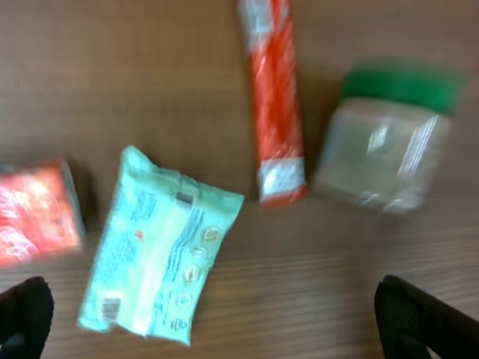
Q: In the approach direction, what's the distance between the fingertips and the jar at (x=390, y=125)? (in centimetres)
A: Roughly 10.3 cm
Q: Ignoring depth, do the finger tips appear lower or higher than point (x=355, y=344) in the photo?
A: Higher
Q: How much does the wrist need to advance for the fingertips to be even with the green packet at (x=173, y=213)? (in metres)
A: Roughly 0.092 m
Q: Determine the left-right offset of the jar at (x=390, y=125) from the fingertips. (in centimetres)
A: Right by 9.7 cm
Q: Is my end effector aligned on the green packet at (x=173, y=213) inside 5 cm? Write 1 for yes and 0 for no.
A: 1
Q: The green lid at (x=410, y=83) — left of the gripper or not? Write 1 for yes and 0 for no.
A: 0
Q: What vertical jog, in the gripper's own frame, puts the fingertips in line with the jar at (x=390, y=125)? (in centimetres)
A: Up by 2.2 cm
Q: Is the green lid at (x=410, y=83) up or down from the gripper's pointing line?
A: Up
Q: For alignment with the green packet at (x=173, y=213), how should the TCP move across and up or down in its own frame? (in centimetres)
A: Left by 2.4 cm and down by 2.9 cm
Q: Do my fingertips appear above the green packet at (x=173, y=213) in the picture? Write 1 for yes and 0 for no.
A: 0
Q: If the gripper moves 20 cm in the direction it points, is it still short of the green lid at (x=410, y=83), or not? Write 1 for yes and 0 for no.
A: 0
